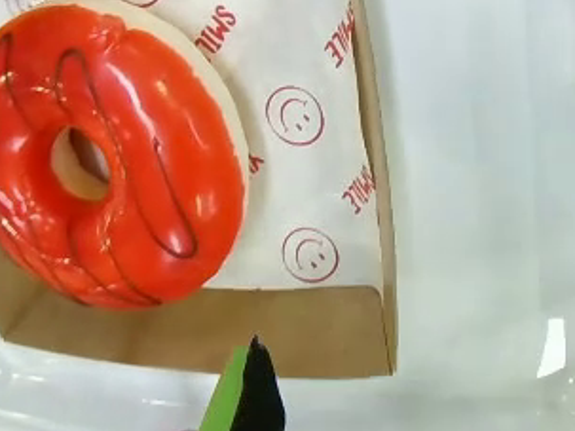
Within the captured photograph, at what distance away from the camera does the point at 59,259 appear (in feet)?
0.630

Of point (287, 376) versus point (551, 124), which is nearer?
point (551, 124)

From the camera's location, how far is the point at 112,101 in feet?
0.551

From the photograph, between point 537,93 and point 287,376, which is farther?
point 287,376

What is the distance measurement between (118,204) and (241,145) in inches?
1.44

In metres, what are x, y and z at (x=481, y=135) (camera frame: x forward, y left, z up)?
(0.171, -0.050, 0.020)

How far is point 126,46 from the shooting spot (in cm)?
16.6

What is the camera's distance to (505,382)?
202mm

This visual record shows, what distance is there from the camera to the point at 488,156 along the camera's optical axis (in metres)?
0.173

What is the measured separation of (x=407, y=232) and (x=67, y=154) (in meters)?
0.098

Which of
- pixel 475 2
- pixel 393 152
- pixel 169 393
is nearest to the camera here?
pixel 475 2

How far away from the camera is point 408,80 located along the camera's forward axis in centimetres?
17.1

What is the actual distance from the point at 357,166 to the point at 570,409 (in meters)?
0.101

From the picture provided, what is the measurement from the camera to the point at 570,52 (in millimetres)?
154

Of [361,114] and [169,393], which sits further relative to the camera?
[169,393]

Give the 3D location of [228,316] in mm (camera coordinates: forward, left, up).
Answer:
(213, 19, -31)

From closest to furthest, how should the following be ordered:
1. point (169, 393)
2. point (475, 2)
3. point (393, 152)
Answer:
point (475, 2), point (393, 152), point (169, 393)

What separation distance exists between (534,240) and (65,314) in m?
0.153

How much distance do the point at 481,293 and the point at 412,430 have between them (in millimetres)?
57

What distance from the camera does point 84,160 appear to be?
0.192m

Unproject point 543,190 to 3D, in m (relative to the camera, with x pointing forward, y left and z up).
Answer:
(0.172, -0.067, 0.006)

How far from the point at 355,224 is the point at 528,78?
0.064 metres

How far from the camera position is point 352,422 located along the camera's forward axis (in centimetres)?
22.3
